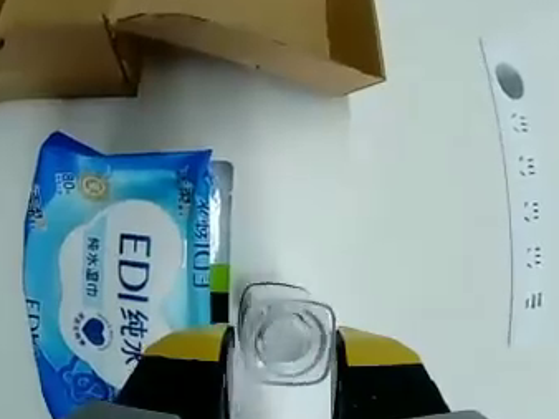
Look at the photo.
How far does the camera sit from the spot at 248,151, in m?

Roughly 0.225 m from the viewpoint.

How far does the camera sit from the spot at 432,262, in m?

Roughly 0.241 m from the viewpoint.

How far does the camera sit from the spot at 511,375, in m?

Roughly 0.248 m from the viewpoint.

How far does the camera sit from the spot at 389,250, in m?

Roughly 0.236 m from the viewpoint.

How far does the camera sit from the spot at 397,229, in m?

Roughly 0.238 m from the viewpoint.

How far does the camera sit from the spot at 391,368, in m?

Roughly 0.083 m from the viewpoint.

